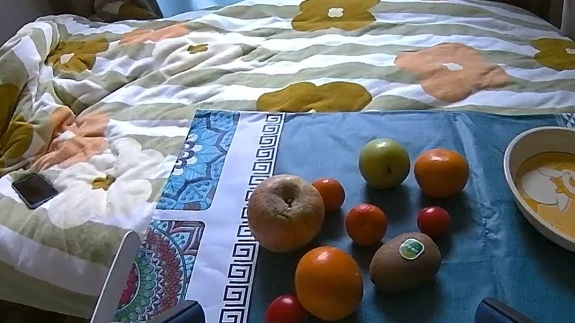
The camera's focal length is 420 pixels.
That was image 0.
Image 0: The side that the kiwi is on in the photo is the right.
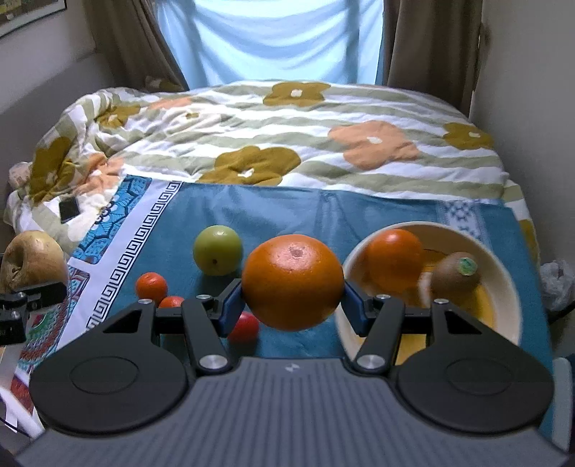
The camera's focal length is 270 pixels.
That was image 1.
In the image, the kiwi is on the right.
